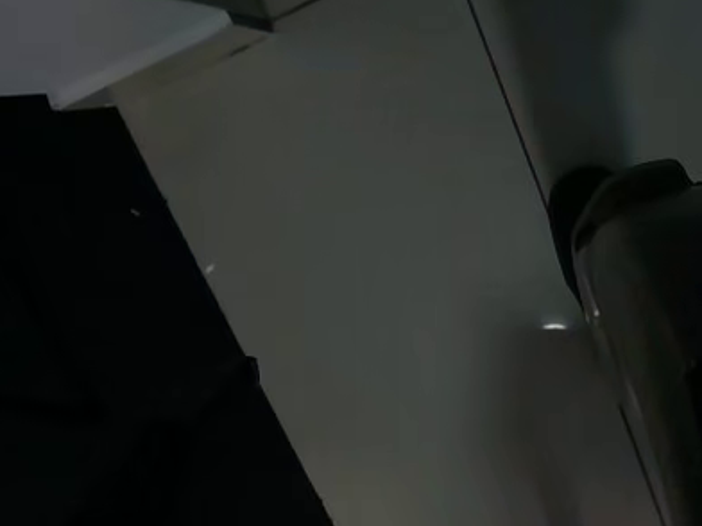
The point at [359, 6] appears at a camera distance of 57.6 cm.
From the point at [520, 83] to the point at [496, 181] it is 8.0 cm.
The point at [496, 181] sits 59.9 cm from the camera.
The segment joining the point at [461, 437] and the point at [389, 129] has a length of 29.1 cm.
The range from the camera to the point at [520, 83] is 57.3 cm.
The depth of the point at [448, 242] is 62.1 cm.
